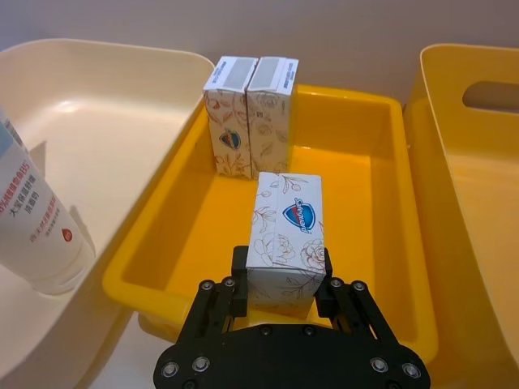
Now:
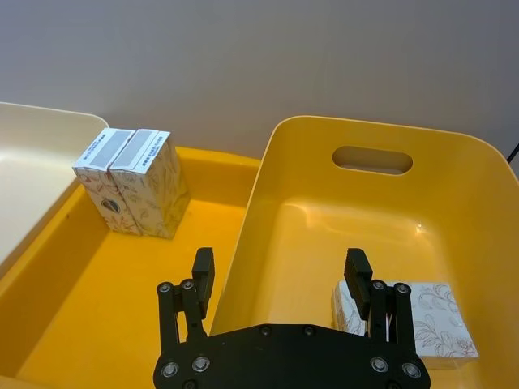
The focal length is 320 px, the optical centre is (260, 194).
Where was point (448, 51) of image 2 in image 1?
out of view
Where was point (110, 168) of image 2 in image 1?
[248, 89]
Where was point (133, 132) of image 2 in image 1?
[256, 60]
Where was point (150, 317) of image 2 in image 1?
hidden
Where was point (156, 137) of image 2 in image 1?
[287, 63]
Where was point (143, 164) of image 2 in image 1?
[285, 87]
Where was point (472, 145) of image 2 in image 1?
out of view
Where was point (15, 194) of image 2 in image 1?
[101, 140]
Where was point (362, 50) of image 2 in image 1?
out of view
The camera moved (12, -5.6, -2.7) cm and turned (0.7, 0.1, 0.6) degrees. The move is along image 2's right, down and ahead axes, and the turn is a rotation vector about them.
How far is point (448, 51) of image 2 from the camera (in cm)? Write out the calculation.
Match in image 1: out of view, so can't triangulate
Depth ≈ 24.8 cm
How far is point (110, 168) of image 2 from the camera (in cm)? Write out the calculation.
Match in image 1: (248, 89)
Lens distortion: small
With the camera's turn undone = (248, 89) rotated by (-0.7, -0.1, -0.6) degrees = (246, 93)
Parallax in x = 246 − 110 = 136 px
Pixels from centre = 246 − 260 = -14 px
Depth = (focal length × move right − pixels from centre × move ahead) ÷ parallax = (320 × 12 − (-14) × (-2.7)) ÷ 136 = (3840 − 37.8) ÷ 136 = 3802.2 ÷ 136 = 28.0 cm
